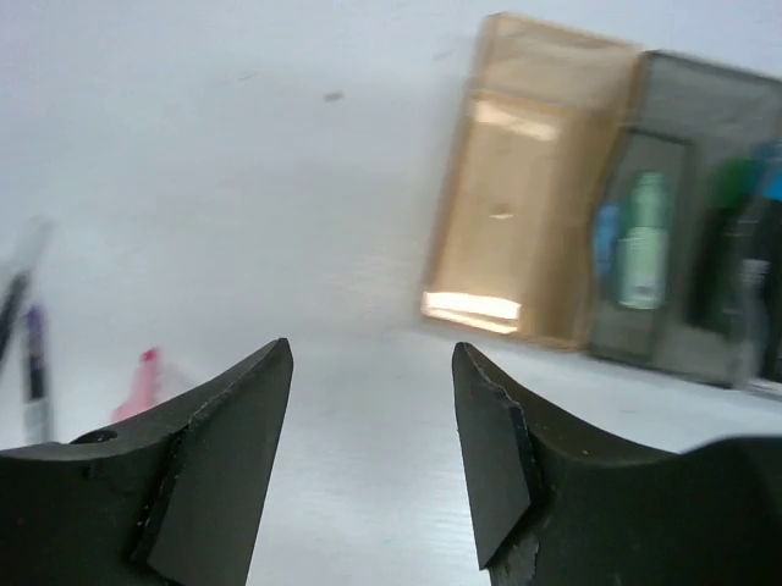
**Question:** More than 4 cm wide: is that true of the amber bin seen at [526, 183]?
**Answer:** yes

**Question:** How long is the amber bin seen at [526, 183] physically? Answer in a sentence.
**Answer:** Measured along its longest side, the amber bin seen at [526, 183] is about 16.9 cm.

**Question:** How far away from the viewer does the amber bin seen at [526, 183] sit? Answer in a sentence.
**Answer:** The distance between the lens and the amber bin seen at [526, 183] is 30.0 cm.

